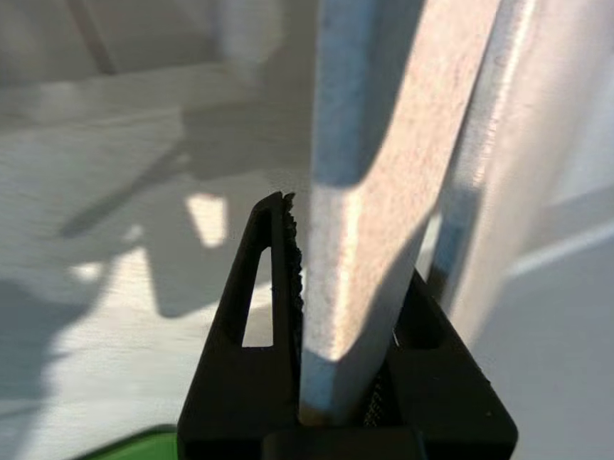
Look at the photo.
* **the point at 186,328 camera depth:** 0.329 m
* **straight-line distance the point at 553,404 to the point at 121,169:** 0.321 m
* **the point at 11,104 or the point at 220,253 in front:** The point at 11,104
* **the point at 553,404 distance to camera:** 0.331 m
* **the point at 589,198 observed depth:** 0.477 m
